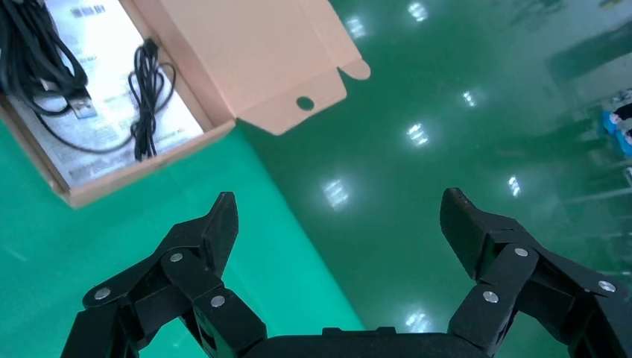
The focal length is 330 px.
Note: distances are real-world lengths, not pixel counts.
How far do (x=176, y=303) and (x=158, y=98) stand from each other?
13.45 inches

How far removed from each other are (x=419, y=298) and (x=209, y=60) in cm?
46.6

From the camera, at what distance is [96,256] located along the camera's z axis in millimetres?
313

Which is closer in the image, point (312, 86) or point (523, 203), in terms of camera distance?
point (312, 86)

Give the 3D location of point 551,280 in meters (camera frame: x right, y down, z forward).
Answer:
(0.069, 0.029, 0.095)

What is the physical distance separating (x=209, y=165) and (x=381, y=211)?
0.918 feet

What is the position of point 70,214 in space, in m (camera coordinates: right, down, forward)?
(-0.239, 0.031, 0.311)

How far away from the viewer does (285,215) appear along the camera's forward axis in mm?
436

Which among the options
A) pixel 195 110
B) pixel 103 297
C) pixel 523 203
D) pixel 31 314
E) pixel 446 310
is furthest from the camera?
pixel 523 203

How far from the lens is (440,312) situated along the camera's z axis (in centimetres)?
54.6

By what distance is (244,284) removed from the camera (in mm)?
383

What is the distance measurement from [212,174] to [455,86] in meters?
0.623

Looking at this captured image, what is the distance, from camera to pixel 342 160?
1.693 feet

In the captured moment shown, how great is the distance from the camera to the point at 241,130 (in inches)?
16.93

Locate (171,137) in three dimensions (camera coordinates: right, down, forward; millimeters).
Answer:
(-171, -52, 377)

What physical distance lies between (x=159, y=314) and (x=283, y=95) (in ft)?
1.153

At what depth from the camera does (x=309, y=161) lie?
48.0 cm

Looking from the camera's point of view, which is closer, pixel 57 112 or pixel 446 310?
pixel 57 112

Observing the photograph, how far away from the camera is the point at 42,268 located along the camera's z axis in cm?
29.0

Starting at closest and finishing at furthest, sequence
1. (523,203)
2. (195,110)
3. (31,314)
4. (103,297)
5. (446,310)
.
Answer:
(103,297)
(31,314)
(195,110)
(446,310)
(523,203)

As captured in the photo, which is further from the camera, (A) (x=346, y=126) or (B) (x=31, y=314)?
(A) (x=346, y=126)

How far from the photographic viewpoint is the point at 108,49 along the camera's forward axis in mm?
364

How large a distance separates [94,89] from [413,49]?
605 mm
